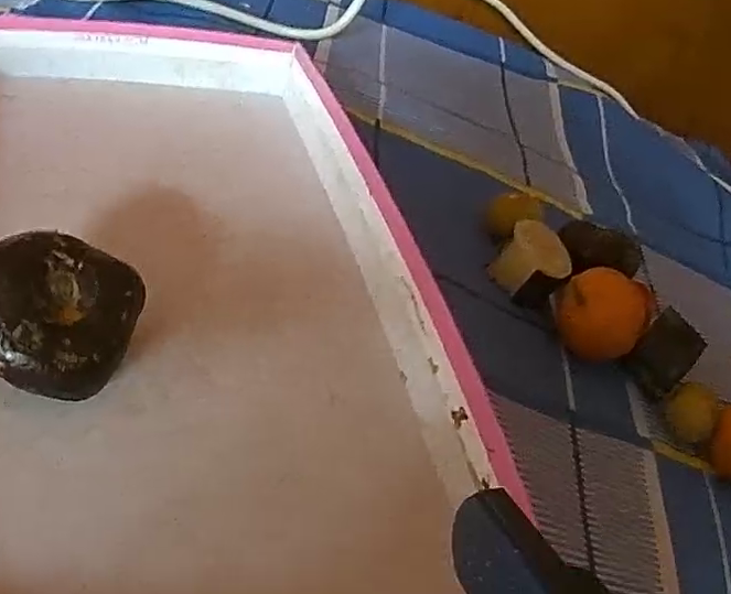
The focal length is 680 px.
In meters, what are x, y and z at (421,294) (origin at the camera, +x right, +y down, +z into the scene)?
(0.018, -0.001, 0.217)

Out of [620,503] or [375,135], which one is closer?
[620,503]

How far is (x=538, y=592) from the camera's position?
87 mm

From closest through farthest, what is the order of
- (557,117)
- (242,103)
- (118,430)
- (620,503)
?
(118,430) → (620,503) → (242,103) → (557,117)

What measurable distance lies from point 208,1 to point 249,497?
31.1 centimetres

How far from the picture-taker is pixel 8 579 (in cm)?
13.2

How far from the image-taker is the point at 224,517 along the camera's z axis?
16.6 centimetres

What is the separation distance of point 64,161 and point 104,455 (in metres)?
0.129

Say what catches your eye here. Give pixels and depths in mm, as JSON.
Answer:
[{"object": "single dark brown lumpy fruit", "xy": [55, 314], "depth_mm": 160}]

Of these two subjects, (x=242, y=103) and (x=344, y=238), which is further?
(x=242, y=103)

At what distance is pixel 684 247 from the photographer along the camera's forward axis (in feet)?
1.343

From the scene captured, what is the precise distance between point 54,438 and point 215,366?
0.054 metres

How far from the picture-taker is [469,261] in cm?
29.6

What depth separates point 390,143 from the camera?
34.0 centimetres

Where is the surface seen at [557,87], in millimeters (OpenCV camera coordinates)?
(150, -151, 477)

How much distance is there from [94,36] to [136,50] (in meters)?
0.020

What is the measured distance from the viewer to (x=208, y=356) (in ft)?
0.654

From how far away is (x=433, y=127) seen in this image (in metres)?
0.374
